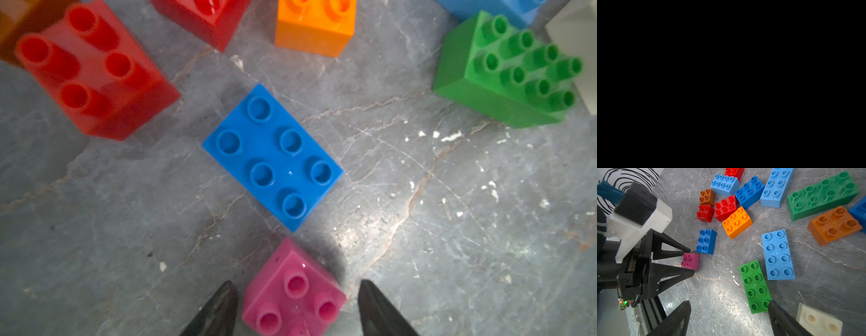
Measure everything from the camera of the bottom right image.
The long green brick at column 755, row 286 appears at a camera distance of 13.4 cm.
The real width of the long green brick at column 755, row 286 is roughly 3.1 cm.
